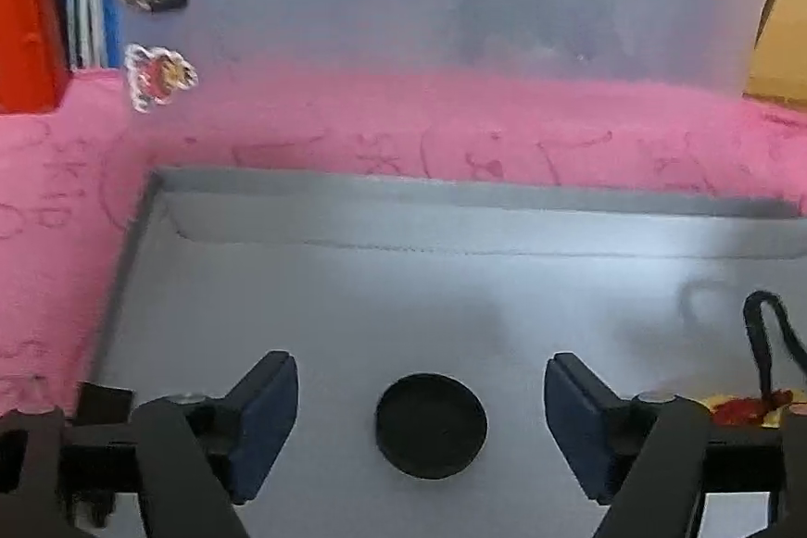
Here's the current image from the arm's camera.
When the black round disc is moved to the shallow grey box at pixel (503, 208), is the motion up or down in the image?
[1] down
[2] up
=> [2]
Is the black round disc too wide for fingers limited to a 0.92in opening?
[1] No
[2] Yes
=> [2]
